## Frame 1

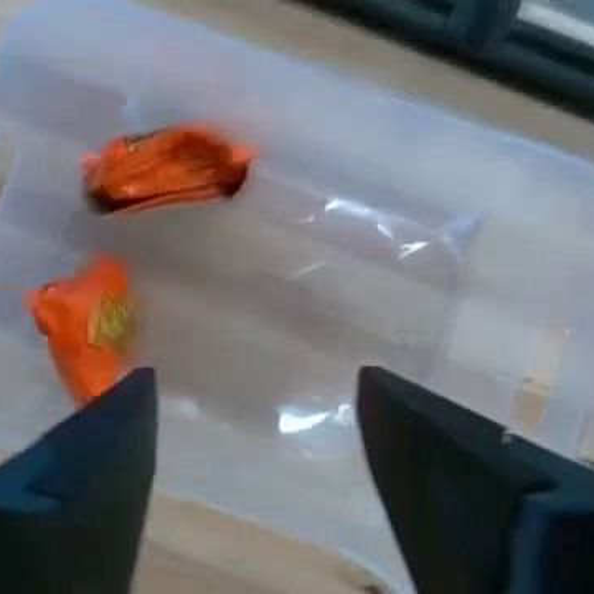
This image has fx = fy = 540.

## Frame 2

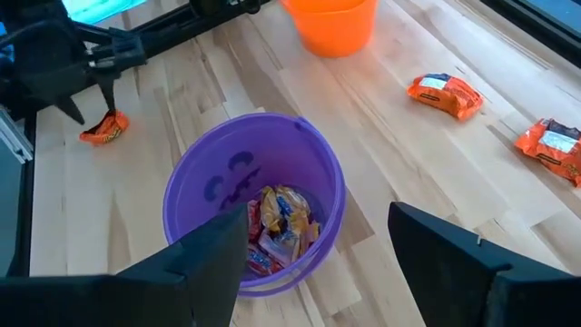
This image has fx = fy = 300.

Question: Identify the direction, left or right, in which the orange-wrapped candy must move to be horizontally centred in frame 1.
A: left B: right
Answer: B

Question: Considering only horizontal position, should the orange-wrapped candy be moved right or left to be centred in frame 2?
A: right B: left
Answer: B

